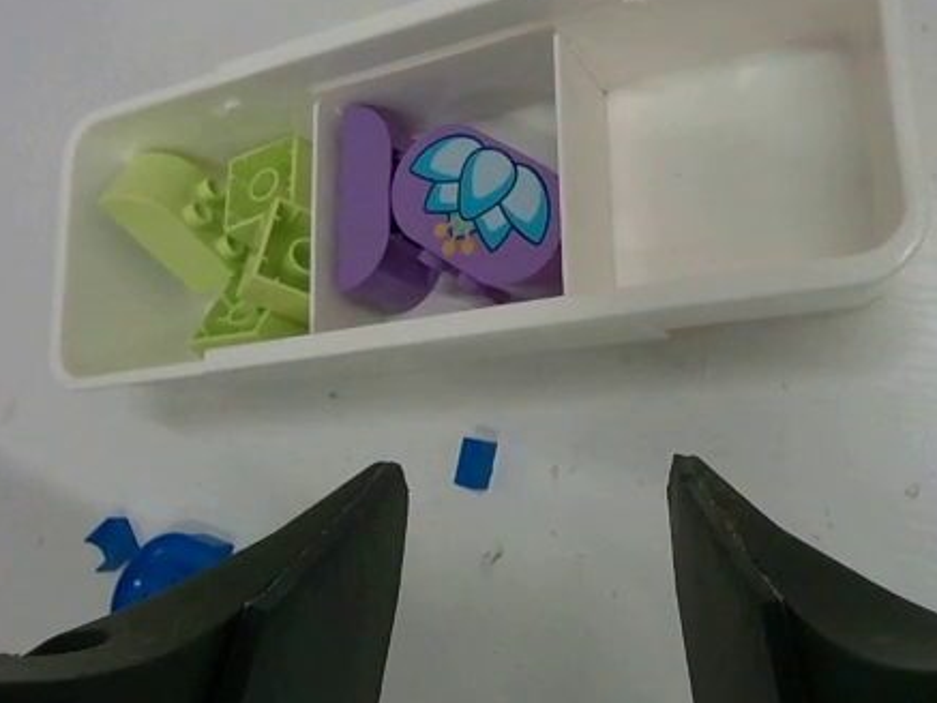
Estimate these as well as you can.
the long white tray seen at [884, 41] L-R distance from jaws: 74mm to the right
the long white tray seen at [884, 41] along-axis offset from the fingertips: 89mm
